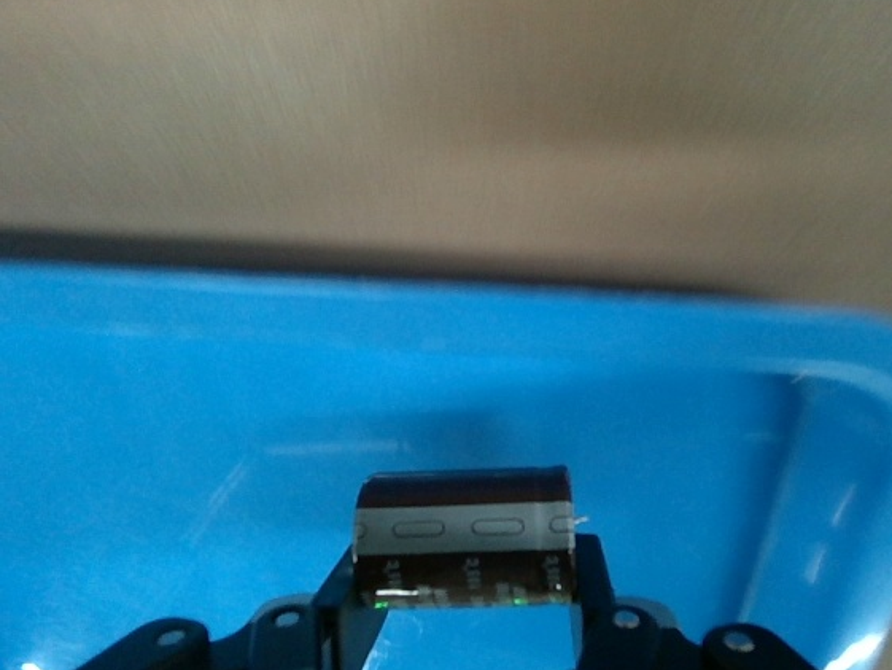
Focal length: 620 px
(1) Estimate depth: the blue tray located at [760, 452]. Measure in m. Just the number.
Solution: 0.173
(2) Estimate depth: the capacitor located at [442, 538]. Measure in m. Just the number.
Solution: 0.131
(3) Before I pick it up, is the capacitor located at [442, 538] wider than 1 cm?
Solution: Yes.
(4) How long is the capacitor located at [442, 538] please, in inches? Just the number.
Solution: 1.9
